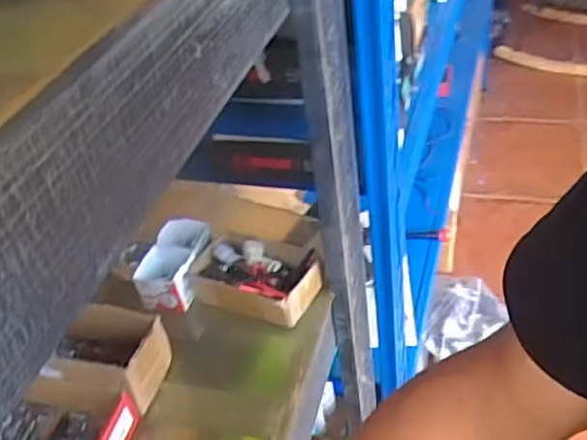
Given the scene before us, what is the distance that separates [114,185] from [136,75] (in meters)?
0.055

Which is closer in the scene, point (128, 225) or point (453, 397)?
point (128, 225)

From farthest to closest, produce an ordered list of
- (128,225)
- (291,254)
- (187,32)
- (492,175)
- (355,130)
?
1. (492,175)
2. (291,254)
3. (355,130)
4. (187,32)
5. (128,225)

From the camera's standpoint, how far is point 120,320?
0.667m

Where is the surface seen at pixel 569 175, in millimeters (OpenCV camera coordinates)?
(852, -137, 1952)

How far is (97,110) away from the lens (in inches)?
11.23

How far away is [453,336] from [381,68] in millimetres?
908

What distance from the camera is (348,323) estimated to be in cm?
76.4

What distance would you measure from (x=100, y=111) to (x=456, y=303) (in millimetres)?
1214

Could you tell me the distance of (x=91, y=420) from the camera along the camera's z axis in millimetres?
645

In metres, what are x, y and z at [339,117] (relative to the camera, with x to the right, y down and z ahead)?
(0.043, -0.097, 0.608)

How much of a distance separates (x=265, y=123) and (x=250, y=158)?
0.071 m

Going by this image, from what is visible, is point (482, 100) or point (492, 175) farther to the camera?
point (482, 100)

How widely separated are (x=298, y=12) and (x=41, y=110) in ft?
0.989

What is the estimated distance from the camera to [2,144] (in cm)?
23.4

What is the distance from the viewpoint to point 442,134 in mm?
1567

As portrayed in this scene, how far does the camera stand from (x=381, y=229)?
796 millimetres

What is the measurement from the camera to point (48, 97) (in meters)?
0.255

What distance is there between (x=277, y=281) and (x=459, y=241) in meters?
1.331

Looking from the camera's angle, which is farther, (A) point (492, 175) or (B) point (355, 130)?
(A) point (492, 175)

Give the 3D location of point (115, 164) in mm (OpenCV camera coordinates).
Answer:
(-82, -26, 305)

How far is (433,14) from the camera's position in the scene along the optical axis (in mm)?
1146

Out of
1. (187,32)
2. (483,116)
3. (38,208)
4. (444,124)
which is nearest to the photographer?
(38,208)
